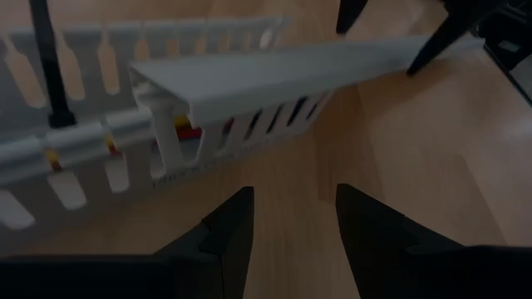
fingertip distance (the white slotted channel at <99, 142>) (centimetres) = 7.1
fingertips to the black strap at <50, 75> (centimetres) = 9.6
